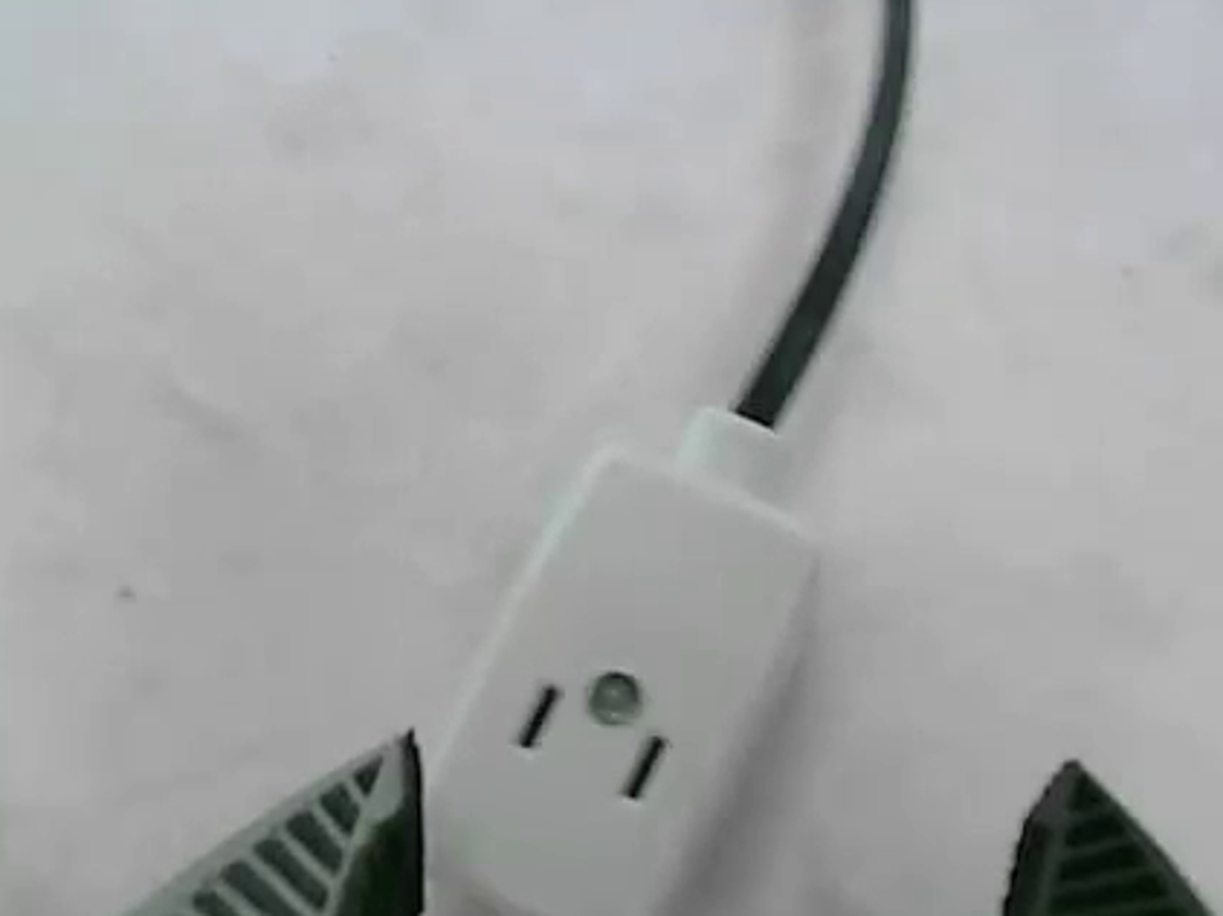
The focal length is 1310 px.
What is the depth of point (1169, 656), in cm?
14.3
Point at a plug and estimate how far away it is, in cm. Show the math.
Location: (633, 668)
Opposite edges: (504, 913), (761, 430)
Span in pixels = √((761 - 504)² + (913 - 430)²) = 547 px
True span ≈ 5.7 cm
Distance from the camera = focal length × true span / span in pixels = 1310 × 5.7 / 547 = 13.7 cm
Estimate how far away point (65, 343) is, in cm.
17.5
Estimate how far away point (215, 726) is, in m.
0.164
